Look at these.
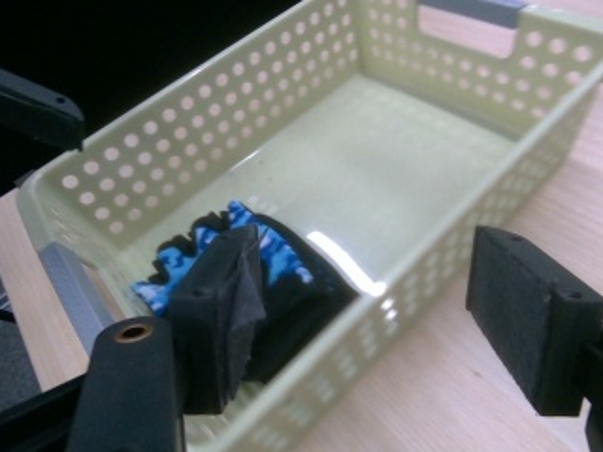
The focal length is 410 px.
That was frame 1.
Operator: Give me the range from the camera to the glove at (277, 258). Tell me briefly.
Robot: Close to 24.3 cm.
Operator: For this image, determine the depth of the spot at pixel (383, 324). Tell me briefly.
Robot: Looks like 18.9 cm.
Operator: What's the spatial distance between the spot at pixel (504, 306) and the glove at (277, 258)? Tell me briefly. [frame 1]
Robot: Approximately 16.9 cm.
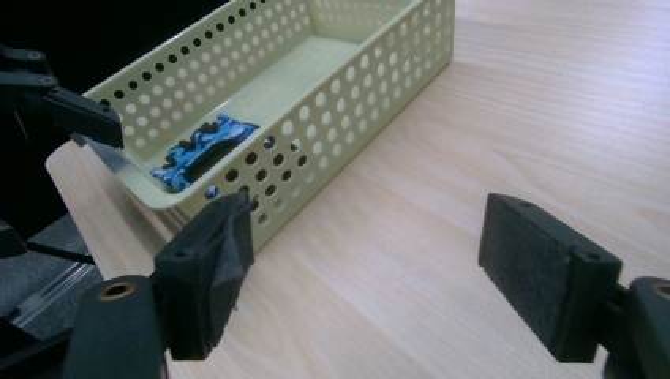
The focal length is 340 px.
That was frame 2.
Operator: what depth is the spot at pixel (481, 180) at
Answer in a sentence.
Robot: That's 23.3 cm.
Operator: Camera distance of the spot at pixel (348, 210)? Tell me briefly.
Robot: Estimated at 24.7 cm.
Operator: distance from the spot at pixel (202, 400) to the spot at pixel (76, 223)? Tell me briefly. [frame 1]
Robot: 24.2 cm or so.
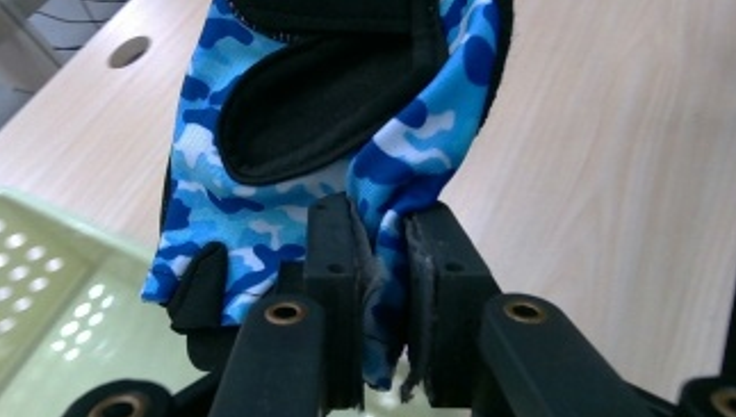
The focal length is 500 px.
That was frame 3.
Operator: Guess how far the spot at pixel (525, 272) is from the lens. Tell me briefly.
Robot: About 25.4 cm from the camera.
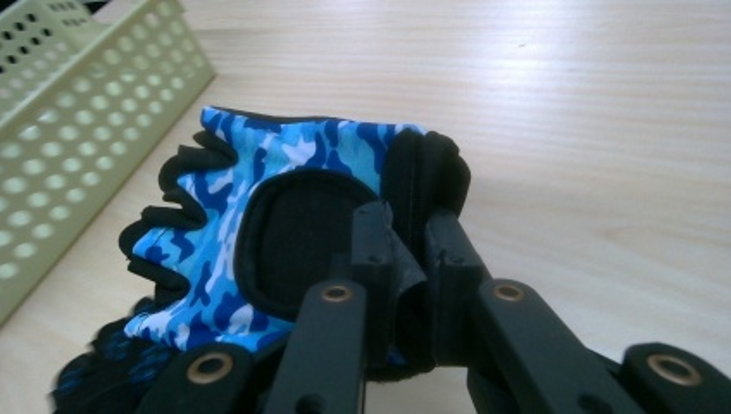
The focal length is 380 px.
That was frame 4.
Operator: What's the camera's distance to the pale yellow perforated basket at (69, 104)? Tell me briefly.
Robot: 24.9 cm from the camera.
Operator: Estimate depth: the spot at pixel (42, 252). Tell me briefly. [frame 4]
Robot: Maybe 24.8 cm.
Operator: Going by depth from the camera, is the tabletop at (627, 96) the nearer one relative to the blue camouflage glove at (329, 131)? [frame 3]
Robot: no
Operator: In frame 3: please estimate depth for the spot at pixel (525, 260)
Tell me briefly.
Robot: 25.7 cm, roughly.
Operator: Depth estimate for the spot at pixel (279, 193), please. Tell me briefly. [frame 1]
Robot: 30.8 cm from the camera.
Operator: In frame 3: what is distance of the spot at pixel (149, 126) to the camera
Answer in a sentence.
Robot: It's roughly 40.2 cm from the lens.
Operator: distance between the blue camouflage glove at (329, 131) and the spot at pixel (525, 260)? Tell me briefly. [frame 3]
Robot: 18.9 cm or so.
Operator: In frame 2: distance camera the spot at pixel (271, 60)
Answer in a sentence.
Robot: It's about 40.7 cm away.
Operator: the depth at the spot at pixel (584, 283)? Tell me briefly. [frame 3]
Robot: Around 24.4 cm.
